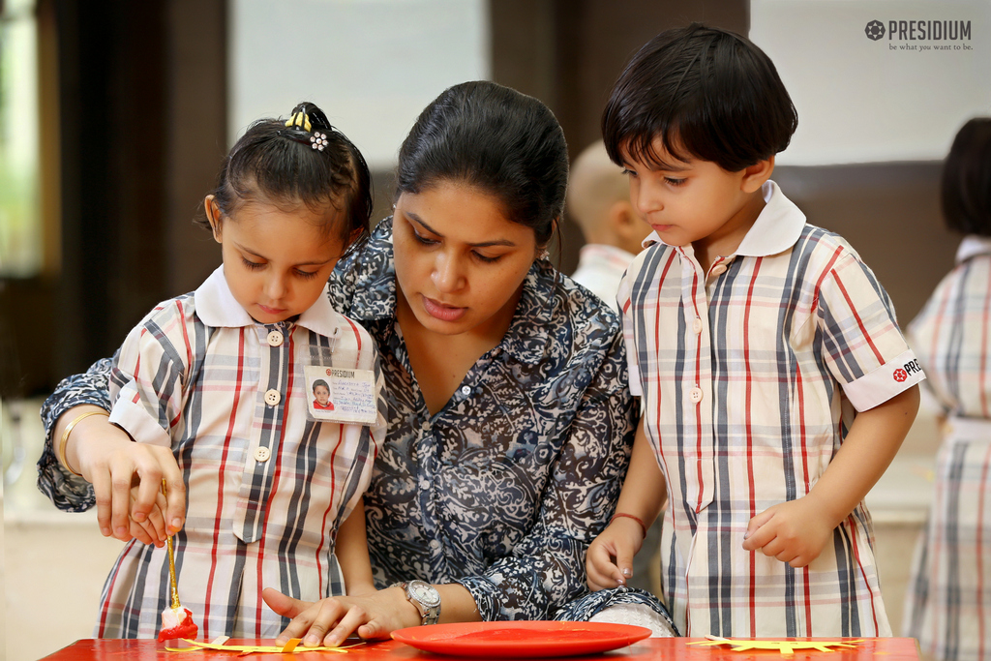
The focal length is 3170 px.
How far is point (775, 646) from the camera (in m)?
2.69
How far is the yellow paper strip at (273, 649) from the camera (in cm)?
270.9
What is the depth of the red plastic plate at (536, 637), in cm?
267.1
